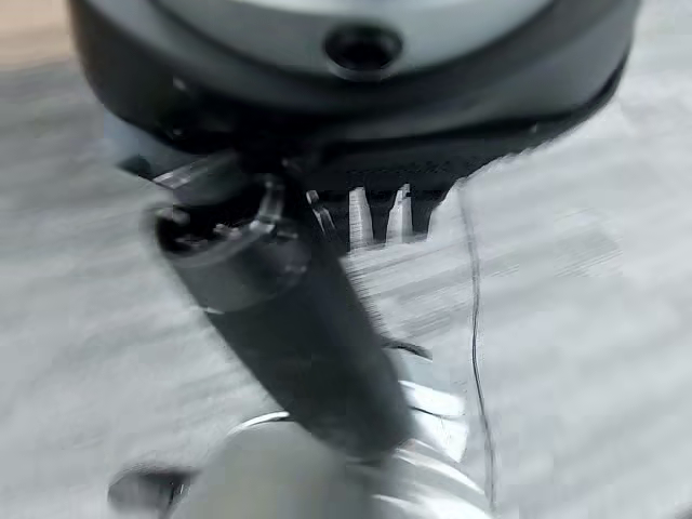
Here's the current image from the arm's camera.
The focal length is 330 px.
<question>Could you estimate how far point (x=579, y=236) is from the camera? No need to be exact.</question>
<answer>27 inches</answer>
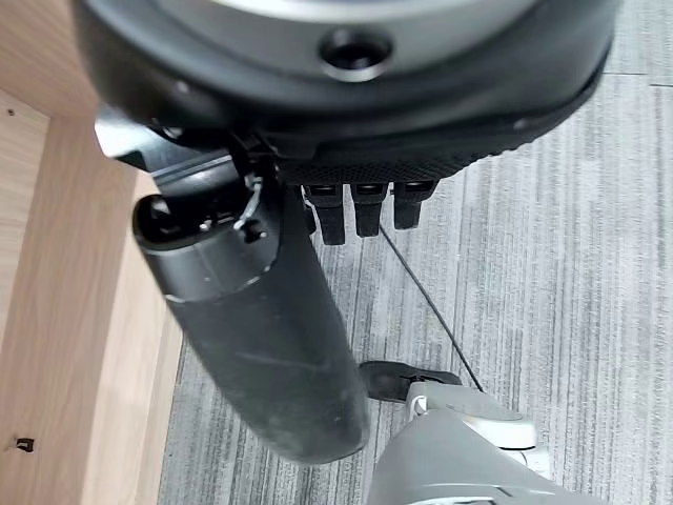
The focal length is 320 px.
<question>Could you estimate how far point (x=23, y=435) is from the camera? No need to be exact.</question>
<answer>22 inches</answer>
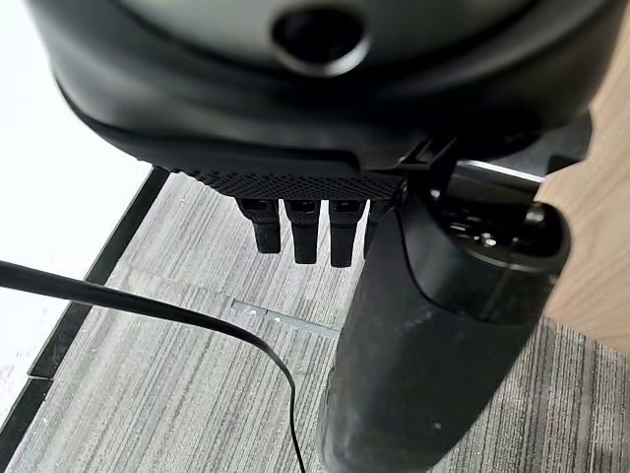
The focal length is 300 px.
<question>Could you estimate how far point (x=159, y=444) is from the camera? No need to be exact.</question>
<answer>20 inches</answer>
